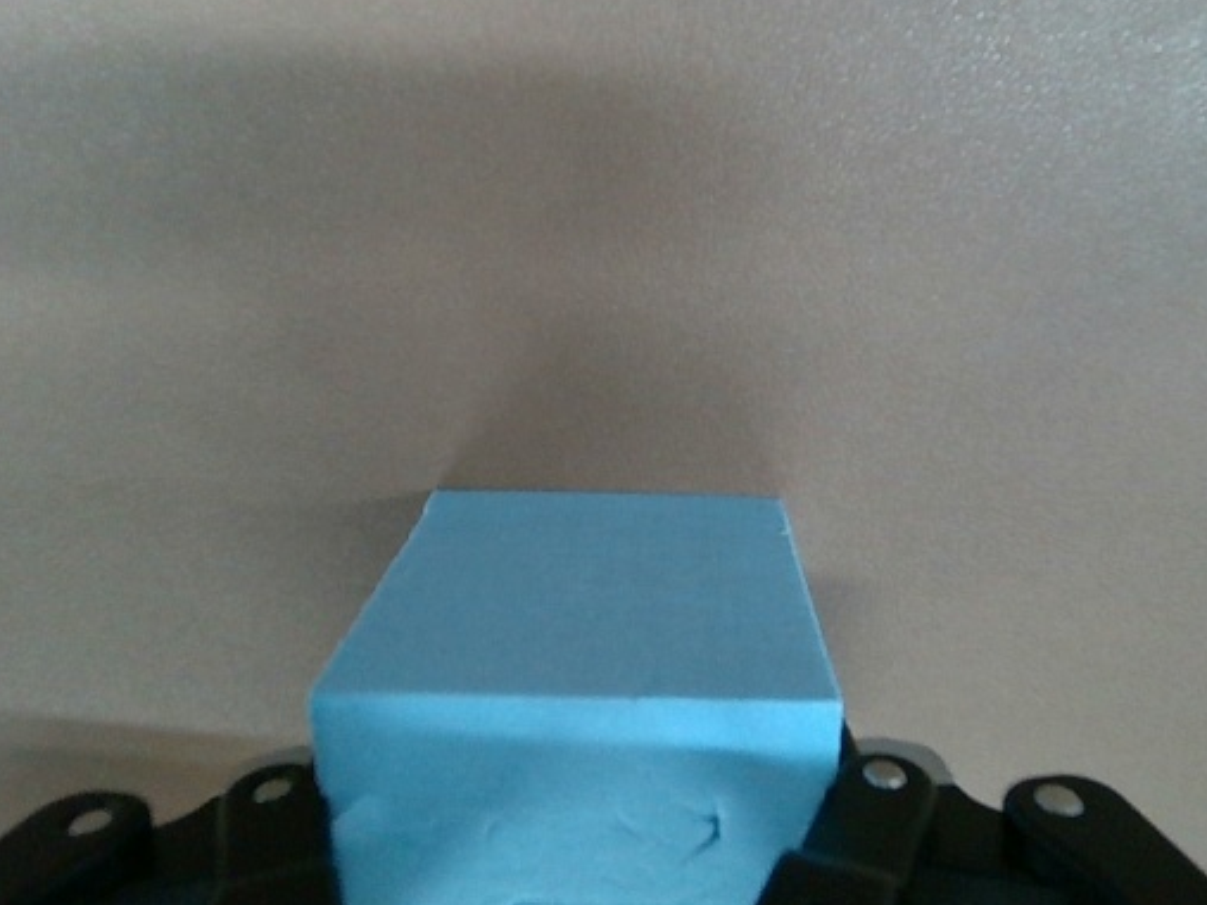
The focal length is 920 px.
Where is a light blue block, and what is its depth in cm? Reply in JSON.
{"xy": [578, 697], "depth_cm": 10.2}
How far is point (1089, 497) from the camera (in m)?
0.158
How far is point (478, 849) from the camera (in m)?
0.106
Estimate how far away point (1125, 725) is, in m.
0.171
